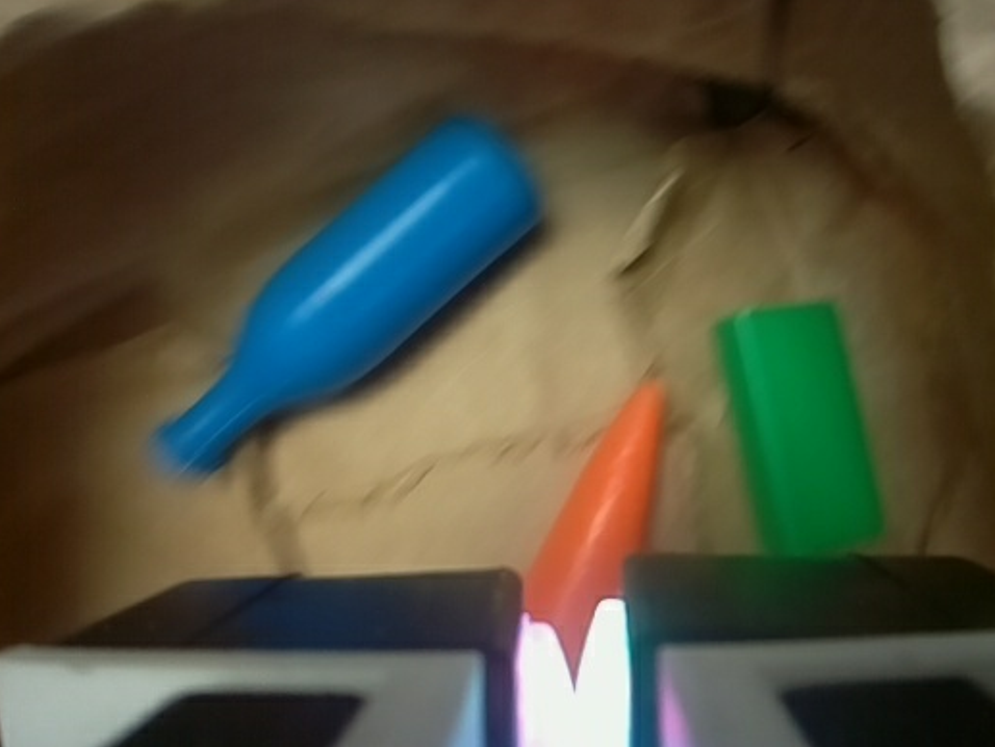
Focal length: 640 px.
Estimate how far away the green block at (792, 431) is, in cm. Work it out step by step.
Real span ≈ 3.0 cm
Edge pixels: (740, 443), (860, 416)
Span in the image = sqrt((860 - 740)^2 + (443 - 416)^2) = 123 px
Distance = focal length * real span / span in the image = 640 * 3.0 / 123 = 15.6 cm
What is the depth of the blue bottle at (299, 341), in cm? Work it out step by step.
Real span ≈ 11.1 cm
Edge pixels: (162, 463), (514, 152)
Span in the image = sqrt((514 - 162)^2 + (463 - 152)^2) = 470 px
Distance = focal length * real span / span in the image = 640 * 11.1 / 470 = 15.1 cm
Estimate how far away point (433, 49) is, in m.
0.143
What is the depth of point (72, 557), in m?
0.164
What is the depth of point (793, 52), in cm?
10.9
